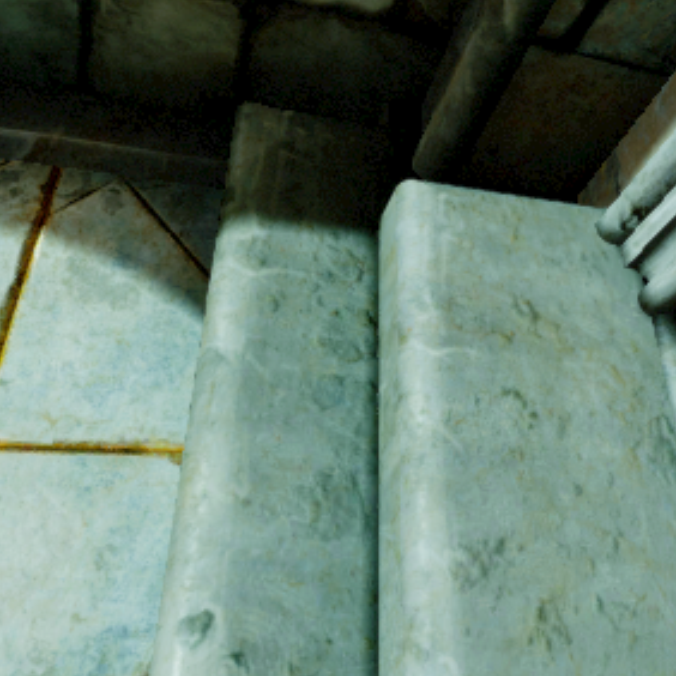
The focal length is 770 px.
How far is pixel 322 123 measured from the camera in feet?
5.38

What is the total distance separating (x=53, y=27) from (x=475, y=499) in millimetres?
1246

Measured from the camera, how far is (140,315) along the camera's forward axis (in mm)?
1654

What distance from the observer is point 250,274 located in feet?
4.79

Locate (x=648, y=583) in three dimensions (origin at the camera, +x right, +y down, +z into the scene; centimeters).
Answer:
(46, 35, 115)

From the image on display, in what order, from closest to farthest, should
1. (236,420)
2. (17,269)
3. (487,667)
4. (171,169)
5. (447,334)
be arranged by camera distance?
(487,667)
(447,334)
(236,420)
(17,269)
(171,169)

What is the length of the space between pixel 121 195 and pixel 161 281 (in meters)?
0.23

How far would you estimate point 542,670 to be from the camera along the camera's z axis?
3.53 feet

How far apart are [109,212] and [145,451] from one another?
52 cm

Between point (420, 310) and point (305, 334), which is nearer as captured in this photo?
point (420, 310)

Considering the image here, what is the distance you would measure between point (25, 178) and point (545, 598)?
4.32 ft

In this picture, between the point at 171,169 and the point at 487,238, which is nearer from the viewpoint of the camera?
the point at 487,238

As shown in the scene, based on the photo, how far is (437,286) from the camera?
129 centimetres

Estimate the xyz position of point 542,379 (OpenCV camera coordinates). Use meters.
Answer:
(0.34, 0.06, 1.25)

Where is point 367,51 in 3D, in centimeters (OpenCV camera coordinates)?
(6, -63, 161)

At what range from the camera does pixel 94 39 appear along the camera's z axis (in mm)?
1636

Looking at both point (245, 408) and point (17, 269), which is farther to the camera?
point (17, 269)

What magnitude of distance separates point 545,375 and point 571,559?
28cm

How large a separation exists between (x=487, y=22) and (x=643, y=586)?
0.92m

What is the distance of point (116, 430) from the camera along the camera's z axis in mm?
1558

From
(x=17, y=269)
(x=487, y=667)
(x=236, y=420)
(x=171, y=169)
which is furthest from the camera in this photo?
(x=171, y=169)

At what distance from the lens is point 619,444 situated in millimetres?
1228

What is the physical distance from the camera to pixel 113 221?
5.67 feet
